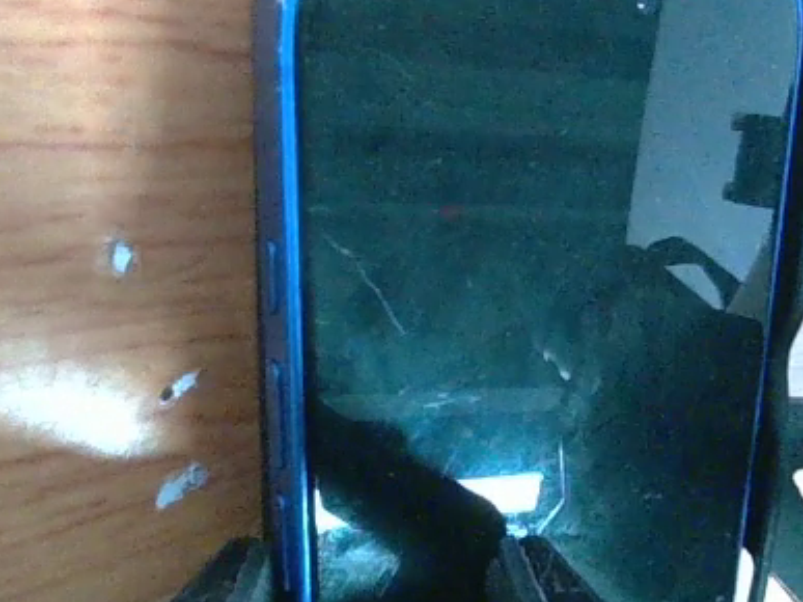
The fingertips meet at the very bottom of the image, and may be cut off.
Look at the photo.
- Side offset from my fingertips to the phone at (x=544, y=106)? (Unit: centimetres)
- right by 1.6 centimetres
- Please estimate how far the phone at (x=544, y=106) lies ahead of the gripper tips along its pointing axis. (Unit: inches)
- approx. 0.6 inches
